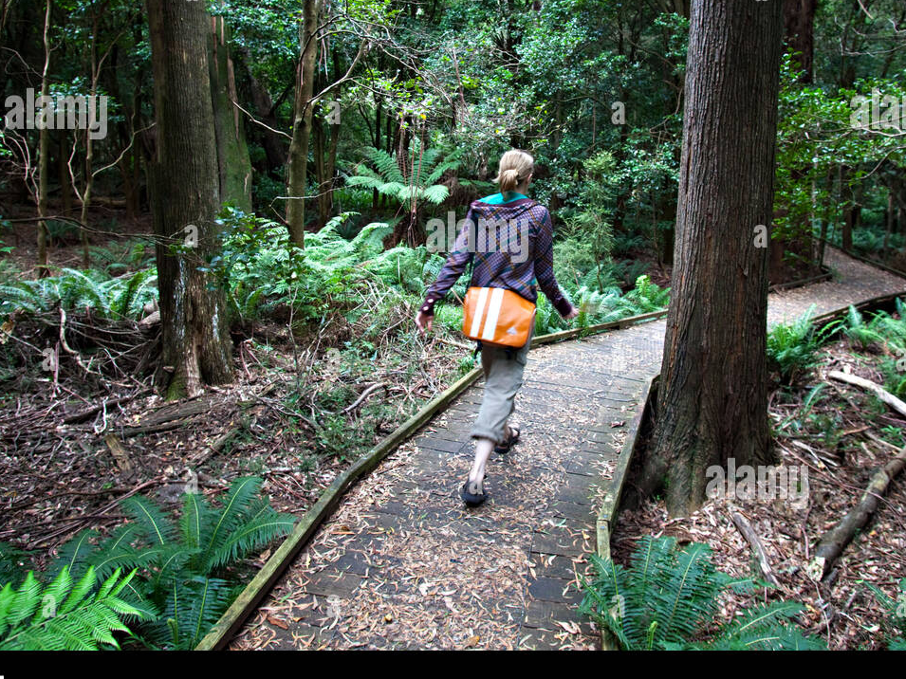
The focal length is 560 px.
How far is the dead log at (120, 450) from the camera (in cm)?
493.8
